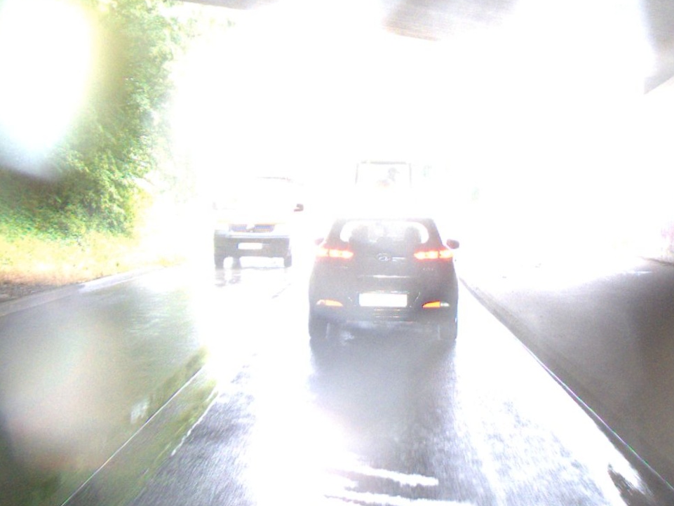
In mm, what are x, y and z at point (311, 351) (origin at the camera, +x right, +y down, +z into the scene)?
(-267, 991, 12013)

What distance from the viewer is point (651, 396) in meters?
8.38

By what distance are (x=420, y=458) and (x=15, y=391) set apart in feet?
14.9

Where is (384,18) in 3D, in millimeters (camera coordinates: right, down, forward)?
(918, -4297, 21595)

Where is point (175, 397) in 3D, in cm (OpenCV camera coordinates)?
(-126, 108, 905)

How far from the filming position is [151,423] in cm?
807

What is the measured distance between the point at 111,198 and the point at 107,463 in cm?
2197

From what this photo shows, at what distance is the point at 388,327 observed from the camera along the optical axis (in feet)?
40.2

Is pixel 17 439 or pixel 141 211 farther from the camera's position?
pixel 141 211

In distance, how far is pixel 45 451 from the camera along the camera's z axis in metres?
7.17

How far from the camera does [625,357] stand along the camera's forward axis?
10.6 metres

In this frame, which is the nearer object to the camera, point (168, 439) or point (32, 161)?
point (168, 439)

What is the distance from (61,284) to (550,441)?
43.2 ft

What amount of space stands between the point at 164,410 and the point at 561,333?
17.6ft

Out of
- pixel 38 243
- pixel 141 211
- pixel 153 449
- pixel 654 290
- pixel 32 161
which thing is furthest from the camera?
pixel 141 211

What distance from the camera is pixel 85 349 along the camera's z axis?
11.9 meters

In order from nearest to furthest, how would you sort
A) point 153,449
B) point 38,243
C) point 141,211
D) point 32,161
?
point 153,449
point 38,243
point 32,161
point 141,211

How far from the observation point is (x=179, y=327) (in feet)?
46.1

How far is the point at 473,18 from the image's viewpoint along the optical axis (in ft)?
70.5

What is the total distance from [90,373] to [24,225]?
1699 cm

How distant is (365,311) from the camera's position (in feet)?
40.0

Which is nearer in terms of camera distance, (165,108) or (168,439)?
(168,439)

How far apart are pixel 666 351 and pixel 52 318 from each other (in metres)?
8.12
